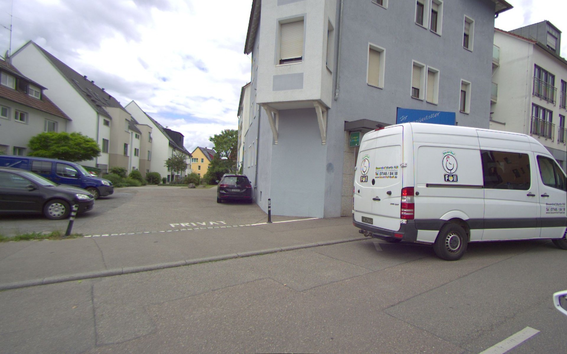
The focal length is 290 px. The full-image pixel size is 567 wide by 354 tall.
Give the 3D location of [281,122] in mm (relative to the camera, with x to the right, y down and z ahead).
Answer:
(-159, -2056, 11003)

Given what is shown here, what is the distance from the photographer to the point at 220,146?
51.9 meters

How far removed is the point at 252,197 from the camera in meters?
16.9

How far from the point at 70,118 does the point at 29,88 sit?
4423mm

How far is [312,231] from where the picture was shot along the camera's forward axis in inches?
311

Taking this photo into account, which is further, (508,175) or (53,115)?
(53,115)

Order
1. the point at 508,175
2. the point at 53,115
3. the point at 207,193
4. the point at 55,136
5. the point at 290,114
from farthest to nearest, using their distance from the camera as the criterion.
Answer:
the point at 53,115
the point at 55,136
the point at 207,193
the point at 290,114
the point at 508,175

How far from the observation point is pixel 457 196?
5679 mm

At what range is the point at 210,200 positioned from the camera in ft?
49.5

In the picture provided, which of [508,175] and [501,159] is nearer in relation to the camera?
[508,175]

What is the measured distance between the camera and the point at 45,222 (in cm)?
798

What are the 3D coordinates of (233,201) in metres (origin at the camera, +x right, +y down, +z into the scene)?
(-2.68, 1.09, 14.85)

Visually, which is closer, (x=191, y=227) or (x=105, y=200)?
(x=191, y=227)

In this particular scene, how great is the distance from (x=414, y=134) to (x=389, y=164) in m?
0.70

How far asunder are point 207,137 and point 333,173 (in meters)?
48.3

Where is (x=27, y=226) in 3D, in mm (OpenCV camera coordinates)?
(-6517, 1156, 7352)

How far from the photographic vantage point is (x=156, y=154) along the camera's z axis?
167ft

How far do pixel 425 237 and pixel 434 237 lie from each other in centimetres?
29

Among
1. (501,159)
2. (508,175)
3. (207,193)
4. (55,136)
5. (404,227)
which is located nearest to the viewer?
(404,227)

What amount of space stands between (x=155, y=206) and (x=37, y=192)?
3.93 m

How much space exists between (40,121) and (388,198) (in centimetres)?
3103

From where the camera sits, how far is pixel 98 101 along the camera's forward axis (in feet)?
112

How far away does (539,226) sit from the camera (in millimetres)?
6415
